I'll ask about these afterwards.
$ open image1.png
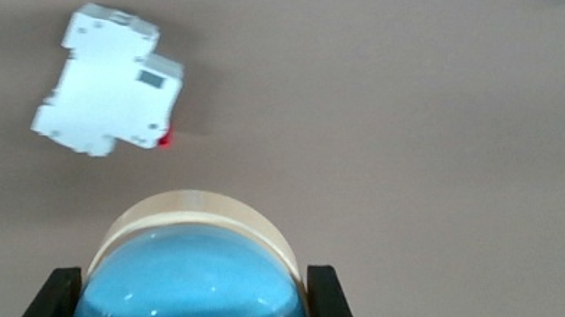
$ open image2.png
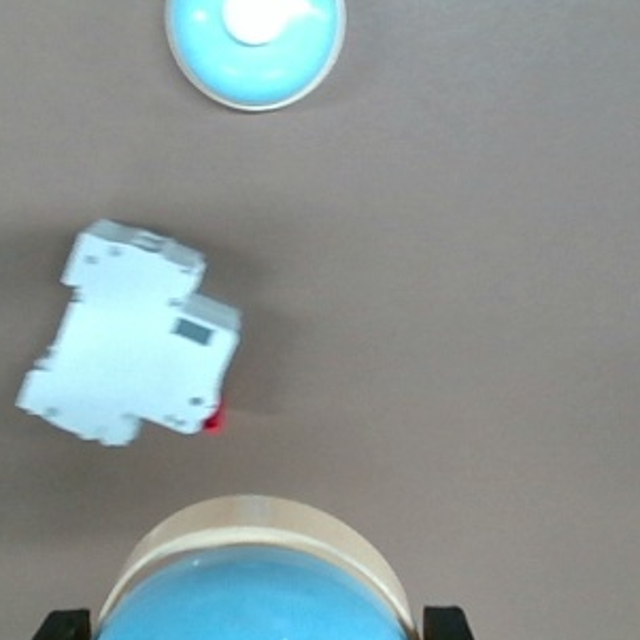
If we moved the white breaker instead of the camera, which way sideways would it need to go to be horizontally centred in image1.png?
right
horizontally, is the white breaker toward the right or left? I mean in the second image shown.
left
